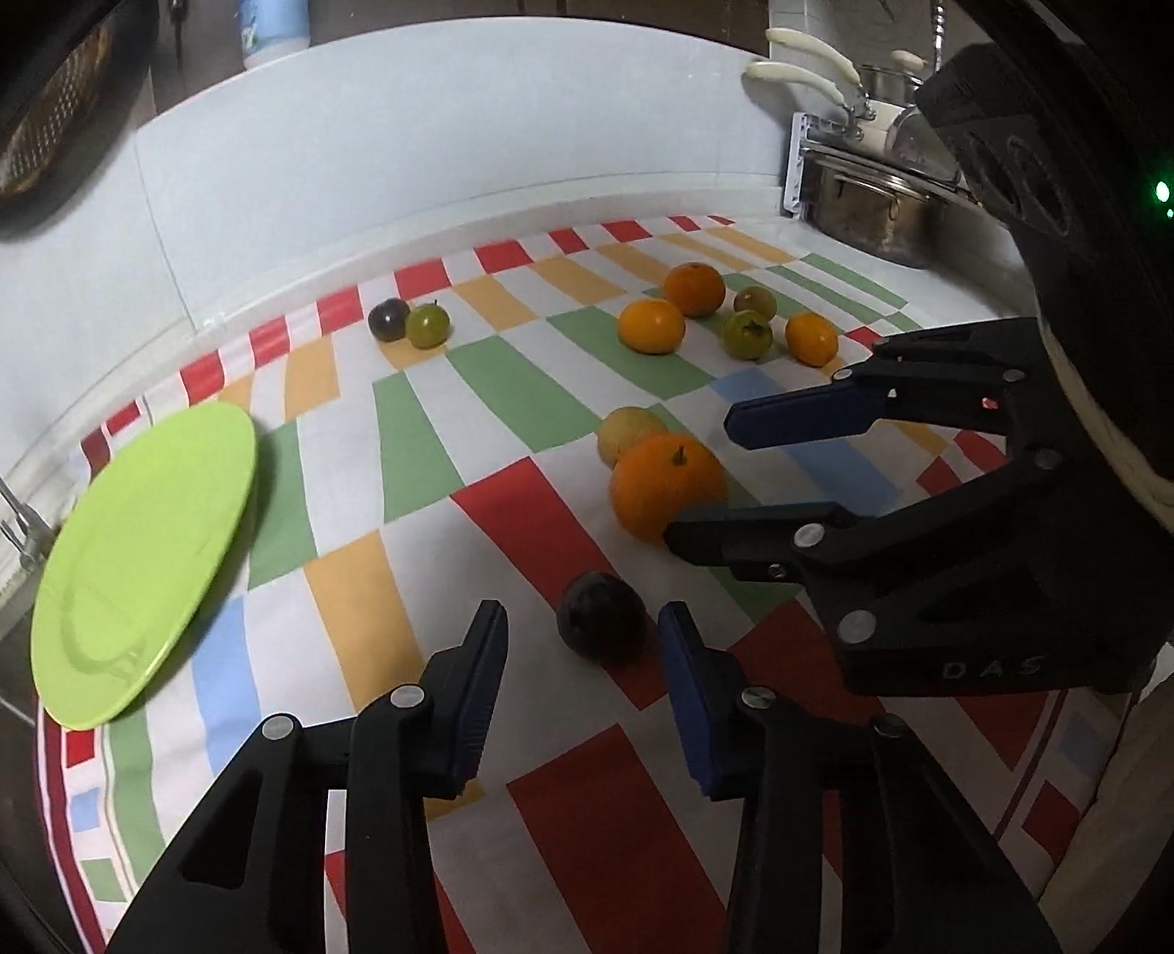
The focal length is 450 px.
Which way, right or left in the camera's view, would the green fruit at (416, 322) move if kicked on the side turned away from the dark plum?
Right
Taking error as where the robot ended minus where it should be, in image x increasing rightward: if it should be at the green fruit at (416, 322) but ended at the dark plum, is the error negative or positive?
Positive
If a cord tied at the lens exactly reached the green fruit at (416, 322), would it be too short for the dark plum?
No
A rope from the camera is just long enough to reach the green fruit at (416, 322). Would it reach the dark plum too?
Yes
